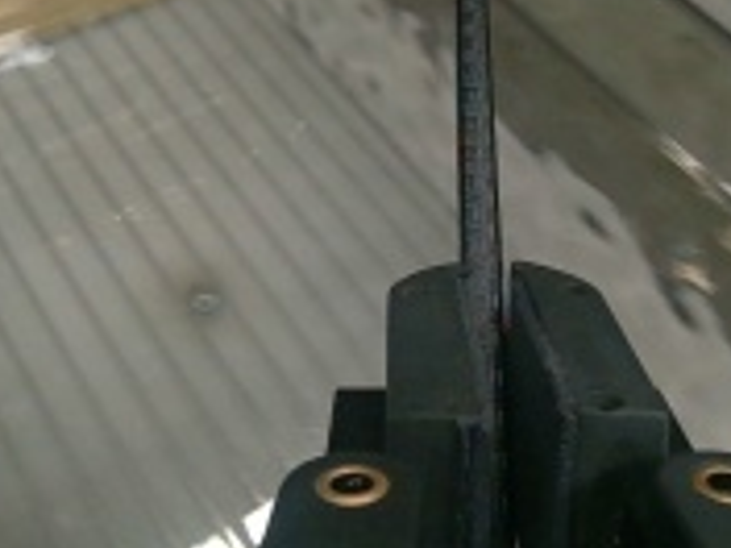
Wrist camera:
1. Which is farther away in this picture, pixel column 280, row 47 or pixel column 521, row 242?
pixel column 280, row 47
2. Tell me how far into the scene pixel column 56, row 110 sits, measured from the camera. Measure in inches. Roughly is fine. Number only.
11
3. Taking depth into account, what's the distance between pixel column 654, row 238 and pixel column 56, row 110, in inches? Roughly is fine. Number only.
7
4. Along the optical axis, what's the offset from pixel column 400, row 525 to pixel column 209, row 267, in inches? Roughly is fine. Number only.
7
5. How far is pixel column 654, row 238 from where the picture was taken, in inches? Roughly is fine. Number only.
8
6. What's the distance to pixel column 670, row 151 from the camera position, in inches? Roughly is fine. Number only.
7
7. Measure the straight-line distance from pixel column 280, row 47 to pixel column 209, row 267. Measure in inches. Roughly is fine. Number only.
3
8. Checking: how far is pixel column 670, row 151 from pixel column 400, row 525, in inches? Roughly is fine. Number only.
5
